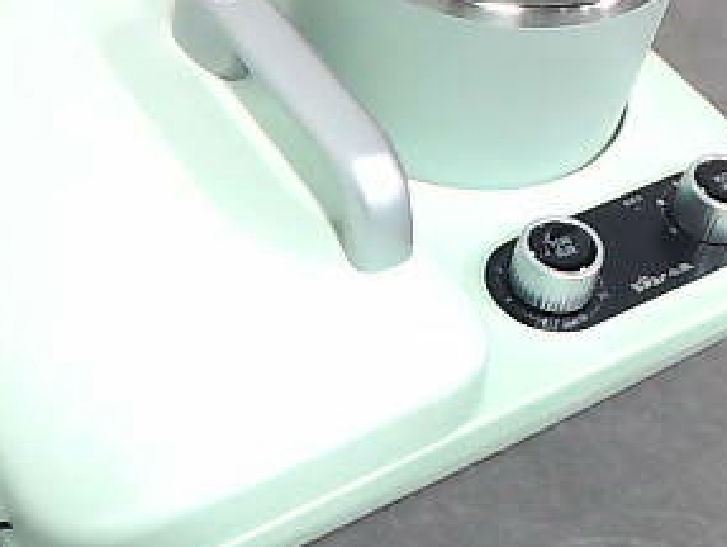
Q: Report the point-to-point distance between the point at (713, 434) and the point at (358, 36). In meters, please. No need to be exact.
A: 0.22 m
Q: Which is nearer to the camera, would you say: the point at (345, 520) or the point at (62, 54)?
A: the point at (345, 520)
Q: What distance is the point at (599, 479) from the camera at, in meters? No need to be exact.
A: 0.45 m
